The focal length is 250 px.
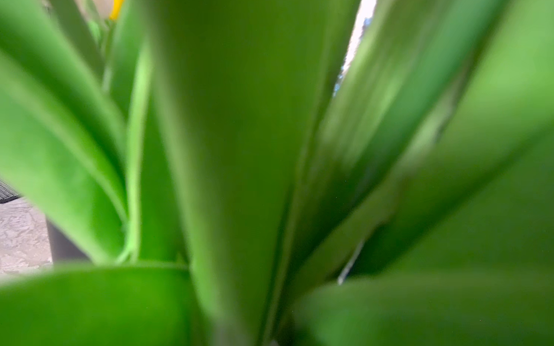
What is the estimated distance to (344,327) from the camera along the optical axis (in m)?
0.056

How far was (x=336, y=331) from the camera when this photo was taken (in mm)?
57

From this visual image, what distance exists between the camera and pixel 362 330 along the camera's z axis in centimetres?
5.4

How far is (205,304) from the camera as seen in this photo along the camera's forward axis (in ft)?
0.196

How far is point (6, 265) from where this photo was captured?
324 mm

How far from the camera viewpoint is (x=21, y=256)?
340 millimetres

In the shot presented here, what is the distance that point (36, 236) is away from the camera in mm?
377
